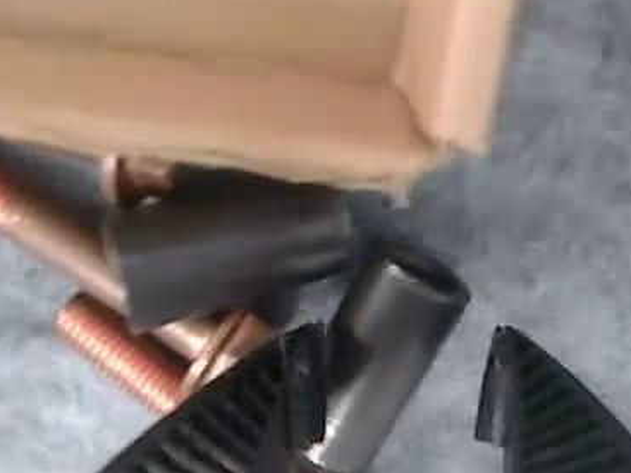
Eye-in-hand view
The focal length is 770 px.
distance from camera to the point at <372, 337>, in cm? 11.9
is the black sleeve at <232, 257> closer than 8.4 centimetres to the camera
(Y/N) N
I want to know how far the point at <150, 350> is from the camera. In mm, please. 134
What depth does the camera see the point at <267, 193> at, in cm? 11.9
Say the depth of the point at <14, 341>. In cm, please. 14.6
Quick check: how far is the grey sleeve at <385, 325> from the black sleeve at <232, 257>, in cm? 2.5
